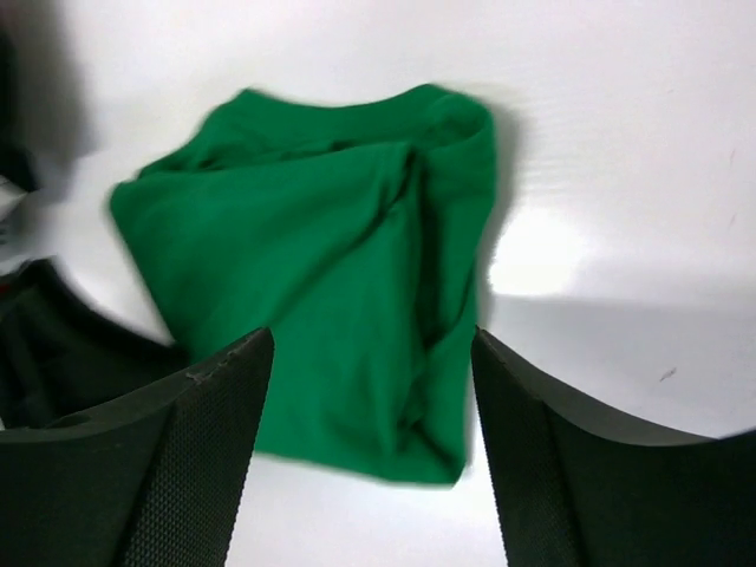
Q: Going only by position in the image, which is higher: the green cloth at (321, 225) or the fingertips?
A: The green cloth at (321, 225).
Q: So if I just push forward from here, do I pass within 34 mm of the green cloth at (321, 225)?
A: No.
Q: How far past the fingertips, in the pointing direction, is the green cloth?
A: Approx. 94 mm.
